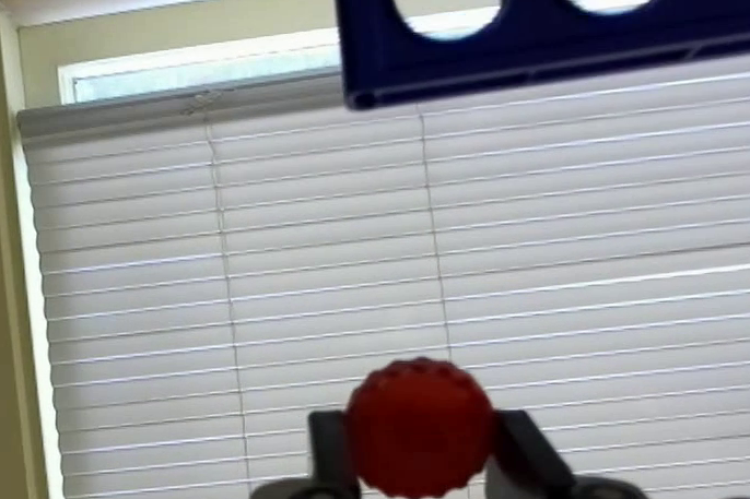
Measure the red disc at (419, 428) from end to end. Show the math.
Actual size ≈ 2.9 cm
Edge pixels: (349, 438), (491, 419)
Size in pixels = √((491 − 349)² + (438 − 419)²) = 143 px
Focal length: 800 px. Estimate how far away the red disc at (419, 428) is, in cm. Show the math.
Distance = focal length × actual size / size in pixels = 800 × 2.9 / 143 = 16.2 cm
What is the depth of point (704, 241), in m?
0.729
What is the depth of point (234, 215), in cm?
76.5
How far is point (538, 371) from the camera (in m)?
0.747
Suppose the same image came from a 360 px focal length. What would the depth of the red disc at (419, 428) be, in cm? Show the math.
Distance = focal length × actual size / size in pixels = 360 × 2.9 / 143 = 7.3 cm
